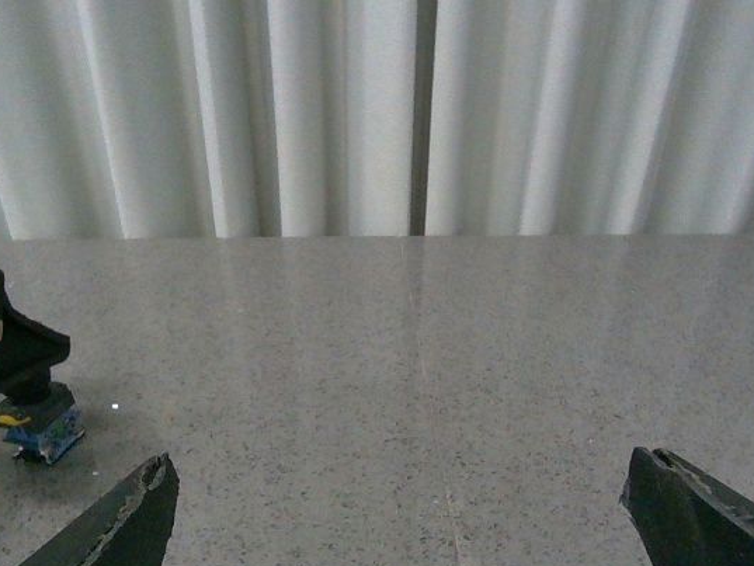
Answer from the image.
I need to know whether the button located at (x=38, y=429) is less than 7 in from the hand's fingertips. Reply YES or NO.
NO
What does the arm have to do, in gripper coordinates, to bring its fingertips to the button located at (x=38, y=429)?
7.2 in left, 5.2 in down, 6.9 in forward
